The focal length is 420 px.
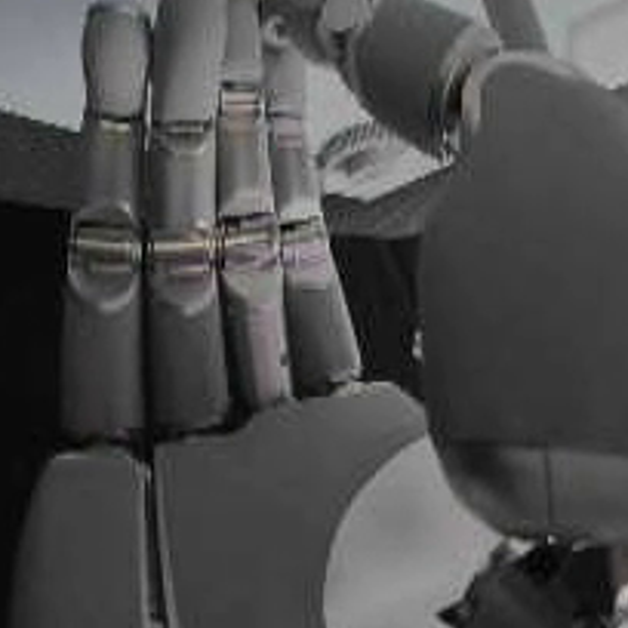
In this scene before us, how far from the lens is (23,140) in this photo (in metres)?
0.19

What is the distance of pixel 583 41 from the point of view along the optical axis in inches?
6.96

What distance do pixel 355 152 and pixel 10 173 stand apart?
0.735 feet

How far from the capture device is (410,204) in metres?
0.52

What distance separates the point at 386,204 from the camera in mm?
488

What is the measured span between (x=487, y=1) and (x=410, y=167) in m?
0.24

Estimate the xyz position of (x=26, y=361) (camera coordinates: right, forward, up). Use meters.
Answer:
(-0.212, 0.275, -0.043)

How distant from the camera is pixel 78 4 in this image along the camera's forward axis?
0.11 meters

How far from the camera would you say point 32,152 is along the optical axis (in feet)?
0.66

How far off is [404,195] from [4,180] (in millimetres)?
388

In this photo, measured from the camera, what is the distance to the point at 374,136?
0.780ft

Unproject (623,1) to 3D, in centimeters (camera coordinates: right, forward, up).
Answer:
(16.4, 14.7, 12.1)

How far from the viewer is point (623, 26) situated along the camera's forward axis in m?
0.16

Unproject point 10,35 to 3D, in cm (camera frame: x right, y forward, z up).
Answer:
(-11.3, 11.1, 6.8)

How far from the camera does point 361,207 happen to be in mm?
469
